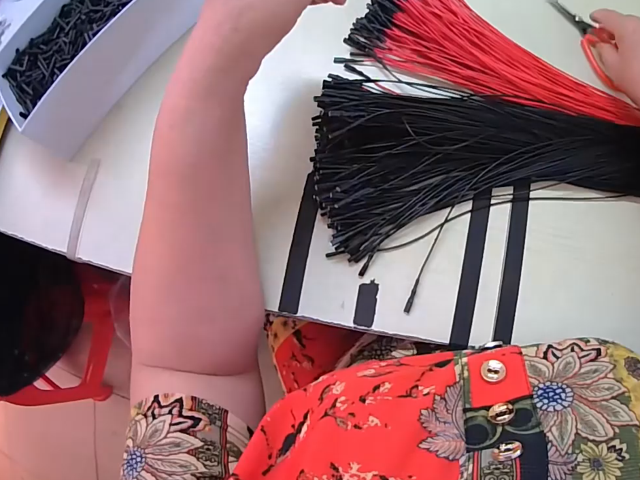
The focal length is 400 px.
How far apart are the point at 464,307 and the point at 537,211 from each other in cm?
10.0

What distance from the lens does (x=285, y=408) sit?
0.23m

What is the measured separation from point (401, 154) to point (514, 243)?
112mm

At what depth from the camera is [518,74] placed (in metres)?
0.29

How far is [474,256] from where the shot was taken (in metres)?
0.29

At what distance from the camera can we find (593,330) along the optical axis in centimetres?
26.5

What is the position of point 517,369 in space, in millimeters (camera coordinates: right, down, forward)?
(111, 76, 203)

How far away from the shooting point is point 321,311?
0.29 m

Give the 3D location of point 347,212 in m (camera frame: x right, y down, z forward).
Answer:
(0.019, -0.019, 0.284)

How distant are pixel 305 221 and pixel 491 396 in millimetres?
180

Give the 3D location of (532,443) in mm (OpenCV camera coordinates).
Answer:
(95, 98, 152)

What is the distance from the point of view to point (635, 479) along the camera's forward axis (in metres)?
0.12

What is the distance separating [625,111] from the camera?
270mm

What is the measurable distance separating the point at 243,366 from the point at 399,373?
0.11 m

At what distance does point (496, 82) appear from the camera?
0.29m

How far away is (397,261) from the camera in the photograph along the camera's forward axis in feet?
0.95

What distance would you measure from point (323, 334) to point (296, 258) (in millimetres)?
206

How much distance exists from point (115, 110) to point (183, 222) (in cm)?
20.4
